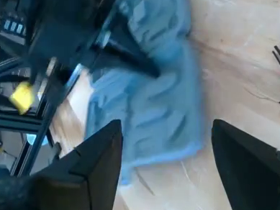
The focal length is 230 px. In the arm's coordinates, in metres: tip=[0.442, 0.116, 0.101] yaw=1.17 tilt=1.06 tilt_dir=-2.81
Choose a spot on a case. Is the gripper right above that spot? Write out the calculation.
Case: pixel (150, 88)
Going straight down, the gripper lands at: (275, 150)
Gap right in the picture ~ -0.131 m
Gap up in the picture ~ 0.086 m
Picture right, in the arm's axes = (cos(yaw), sin(yaw)) = (cos(1.17), sin(1.17)) = (0.390, 0.921)
Picture up, in the arm's axes = (-sin(yaw), cos(yaw)) = (-0.921, 0.390)
Move = gap right * picture right + gap up * picture up = -0.131 * (0.390, 0.921) + 0.086 * (-0.921, 0.390) = (-0.130, -0.087) m
Goal = tip + move = (0.442, 0.116) + (-0.130, -0.087) = (0.312, 0.029) m
Distance to move = sqrt((-0.130)**2 + (-0.087)**2) = 0.156 m
Lined up (within 0.02 m)? 0.156 >= 0.02, so no
